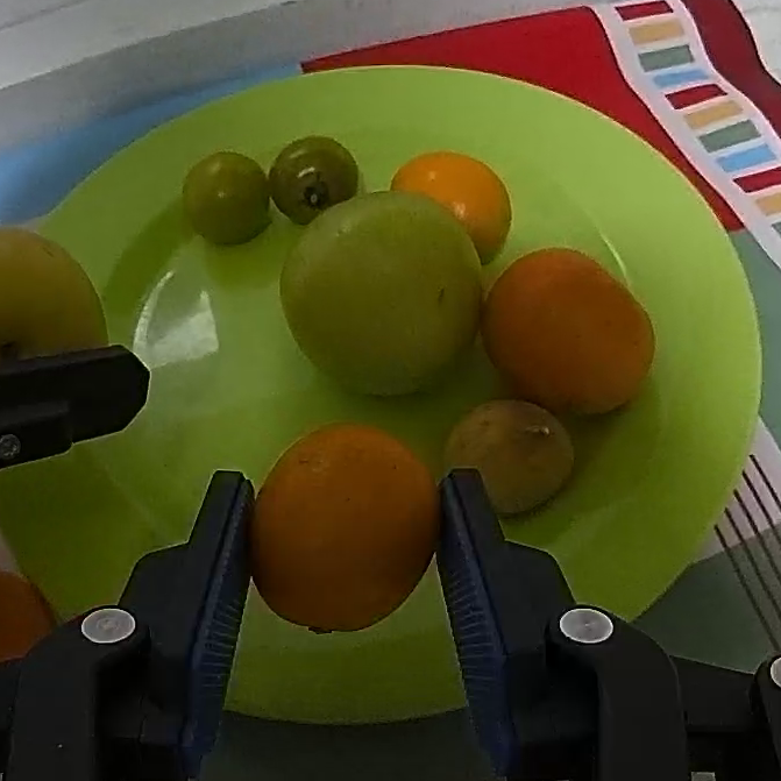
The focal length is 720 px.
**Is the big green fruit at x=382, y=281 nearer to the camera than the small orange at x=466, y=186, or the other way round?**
The big green fruit.

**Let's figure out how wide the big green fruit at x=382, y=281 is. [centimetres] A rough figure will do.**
5 centimetres.

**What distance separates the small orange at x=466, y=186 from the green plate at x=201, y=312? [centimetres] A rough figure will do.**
9 centimetres.

